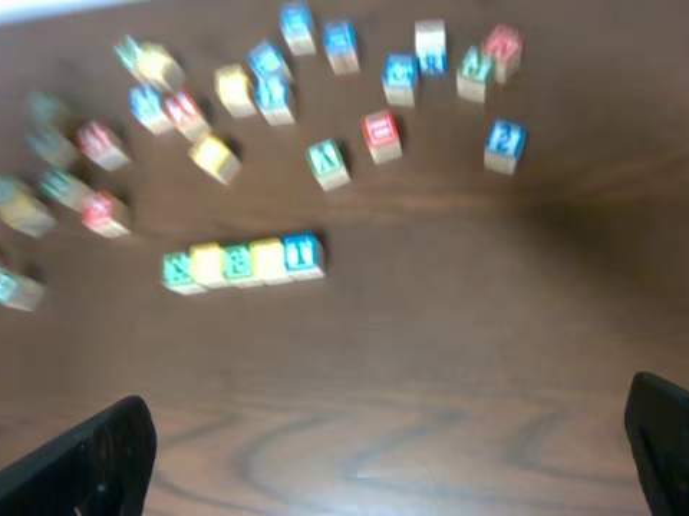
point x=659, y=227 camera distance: 39.0 cm
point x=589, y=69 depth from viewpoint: 44.8 cm
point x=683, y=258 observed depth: 37.8 cm
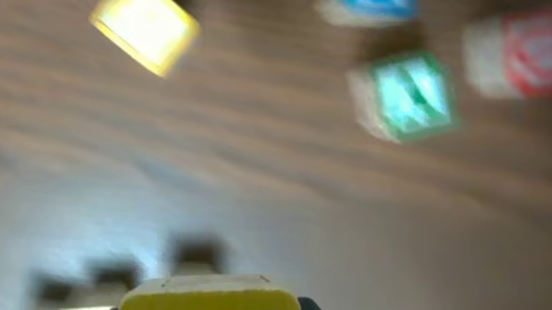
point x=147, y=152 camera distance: 23.6 cm
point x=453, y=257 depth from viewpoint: 27.1 cm
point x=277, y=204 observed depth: 25.1 cm
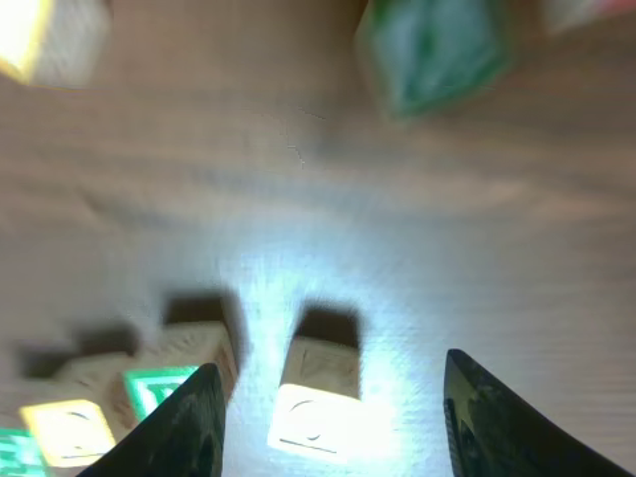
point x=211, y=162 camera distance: 16.0 cm
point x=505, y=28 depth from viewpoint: 13.7 cm
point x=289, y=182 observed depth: 15.9 cm
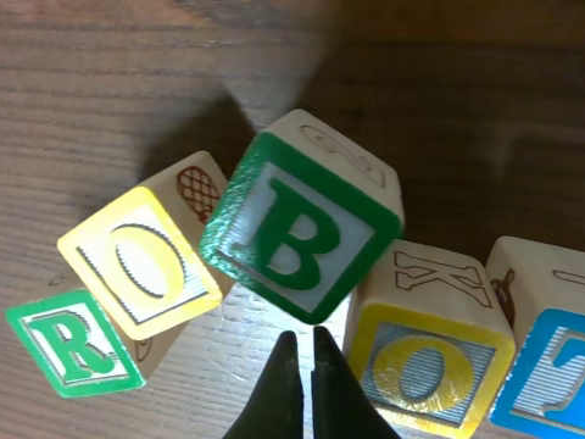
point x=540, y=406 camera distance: 7.5 cm
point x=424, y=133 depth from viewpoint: 9.0 cm
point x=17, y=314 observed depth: 9.9 cm
